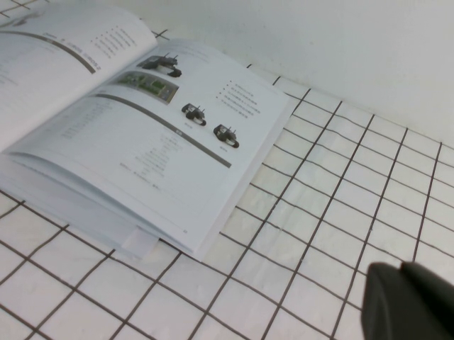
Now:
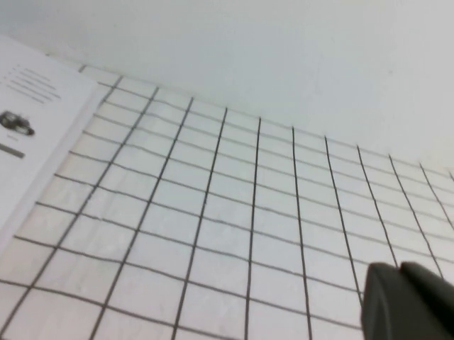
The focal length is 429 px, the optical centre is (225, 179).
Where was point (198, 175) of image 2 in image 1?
[368, 199]
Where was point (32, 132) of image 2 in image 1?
[237, 145]
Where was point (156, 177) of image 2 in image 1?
[329, 196]
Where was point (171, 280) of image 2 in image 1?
[332, 297]
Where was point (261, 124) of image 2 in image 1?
[441, 150]
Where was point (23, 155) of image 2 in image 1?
[229, 165]
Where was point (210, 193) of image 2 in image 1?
[377, 219]
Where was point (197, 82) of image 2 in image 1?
[381, 101]
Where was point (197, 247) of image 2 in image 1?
[358, 271]
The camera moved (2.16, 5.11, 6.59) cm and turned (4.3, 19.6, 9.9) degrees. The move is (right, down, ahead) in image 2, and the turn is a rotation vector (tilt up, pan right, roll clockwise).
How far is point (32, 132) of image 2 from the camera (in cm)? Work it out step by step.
Same point in image 1: (237, 145)
Lens distortion: small
With the camera's turn undone = (237, 145) rotated by (-4.3, -19.6, -9.9) degrees = (83, 188)
Parallax in y = 188 - 132 = 56 px
Pixels from centre = 188 - 179 = 9 px
Depth = (focal length * move down - pixels from centre * move ahead) / parallax = (429 * 5.11 - 9 * 6.59) / 56 = (2192.19 - 59.31) / 56 = 2132.88 / 56 = 38.1 cm
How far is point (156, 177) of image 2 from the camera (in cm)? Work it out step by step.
Same point in image 1: (329, 196)
Lens distortion: small
With the camera's turn undone = (329, 196) rotated by (-4.3, -19.6, -9.9) degrees = (185, 223)
Parallax in y = 223 - 177 = 46 px
Pixels from centre = 223 - 179 = 44 px
Depth = (focal length * move down - pixels from centre * move ahead) / parallax = (429 * 5.11 - 44 * 6.59) / 46 = (2192.19 - 289.96) / 46 = 1902.23 / 46 = 41.4 cm
